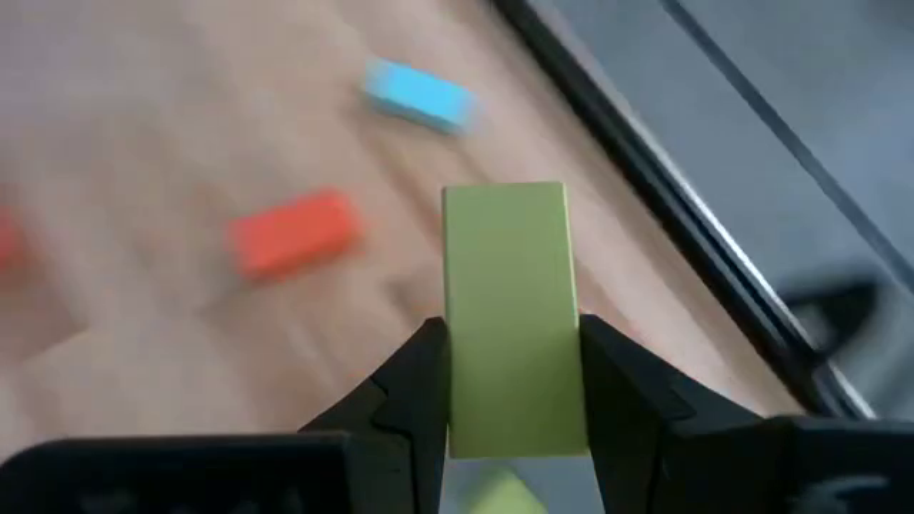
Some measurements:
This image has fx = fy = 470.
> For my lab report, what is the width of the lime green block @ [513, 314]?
2.8 cm.
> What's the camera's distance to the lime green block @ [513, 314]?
10.0 cm.
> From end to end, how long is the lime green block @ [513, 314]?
5.9 cm.
